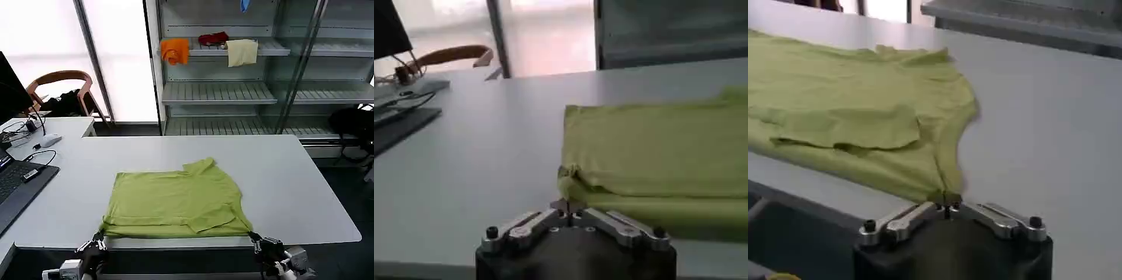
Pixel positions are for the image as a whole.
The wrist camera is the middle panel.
Camera-to-folded layers at [681, 152] range? In m, please. No need to be exact. 0.32 m
I'm wondering how far the folded layers at [681, 152] is from pixel [411, 181]. In m, please. No need to be exact. 0.35 m
How far is pixel [424, 29] from where the picture was taken? In m, please. No need to be exact. 1.83 m
